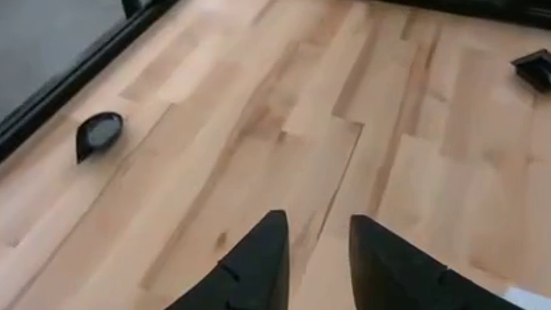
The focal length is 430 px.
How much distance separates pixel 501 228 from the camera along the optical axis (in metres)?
0.40

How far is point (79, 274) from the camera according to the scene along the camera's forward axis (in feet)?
1.27

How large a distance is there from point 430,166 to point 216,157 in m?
0.23

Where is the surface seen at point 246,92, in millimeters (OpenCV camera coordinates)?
(-36, -79, 544)

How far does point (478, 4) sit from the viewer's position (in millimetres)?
627

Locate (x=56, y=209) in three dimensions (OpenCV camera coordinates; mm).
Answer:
(-220, 55, 435)

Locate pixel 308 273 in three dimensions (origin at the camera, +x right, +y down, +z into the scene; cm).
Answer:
(2.9, 10.4, 37.7)

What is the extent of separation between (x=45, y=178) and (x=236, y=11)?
1.238 feet

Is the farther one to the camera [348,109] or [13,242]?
[348,109]

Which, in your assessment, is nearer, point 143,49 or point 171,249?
point 171,249

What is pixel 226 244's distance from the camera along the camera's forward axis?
15.76 inches

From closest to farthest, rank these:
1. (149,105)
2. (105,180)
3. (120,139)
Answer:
(105,180) < (120,139) < (149,105)

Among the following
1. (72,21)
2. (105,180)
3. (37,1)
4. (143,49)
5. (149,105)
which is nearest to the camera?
(105,180)

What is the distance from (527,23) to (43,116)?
26.32 inches

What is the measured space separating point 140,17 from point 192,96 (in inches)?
7.83

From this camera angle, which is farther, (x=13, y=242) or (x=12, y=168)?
(x=12, y=168)

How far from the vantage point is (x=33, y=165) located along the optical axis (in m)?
0.48

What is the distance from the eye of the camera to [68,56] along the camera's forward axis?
6.985ft

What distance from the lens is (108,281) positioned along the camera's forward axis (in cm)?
38.1

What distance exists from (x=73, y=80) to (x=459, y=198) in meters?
0.48

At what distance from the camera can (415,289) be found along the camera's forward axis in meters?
0.07

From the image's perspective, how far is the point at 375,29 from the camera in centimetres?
62.6

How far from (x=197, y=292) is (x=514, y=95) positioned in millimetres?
554
